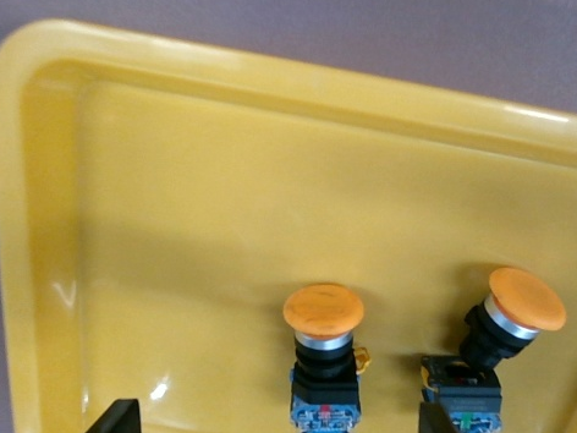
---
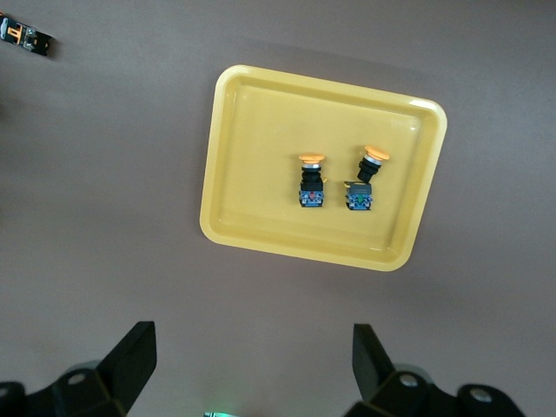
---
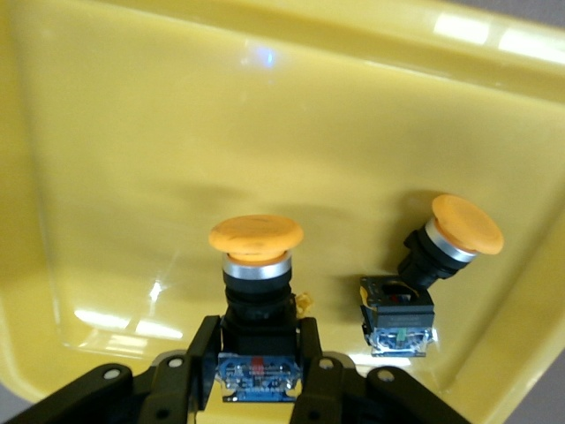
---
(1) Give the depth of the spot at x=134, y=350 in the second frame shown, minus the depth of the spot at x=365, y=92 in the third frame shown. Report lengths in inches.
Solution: -1.2 inches.
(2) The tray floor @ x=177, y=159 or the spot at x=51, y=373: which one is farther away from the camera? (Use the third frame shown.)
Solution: The spot at x=51, y=373.
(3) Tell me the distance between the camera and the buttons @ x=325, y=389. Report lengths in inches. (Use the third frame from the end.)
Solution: Approx. 9.0 inches.
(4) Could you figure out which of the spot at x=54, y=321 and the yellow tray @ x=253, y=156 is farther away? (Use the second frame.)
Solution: The spot at x=54, y=321.
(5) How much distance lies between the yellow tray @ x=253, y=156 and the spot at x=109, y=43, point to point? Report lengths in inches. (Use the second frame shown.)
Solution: Approx. 10.3 inches.
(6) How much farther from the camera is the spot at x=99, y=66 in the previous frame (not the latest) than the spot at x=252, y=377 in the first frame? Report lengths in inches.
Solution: 8.8 inches.
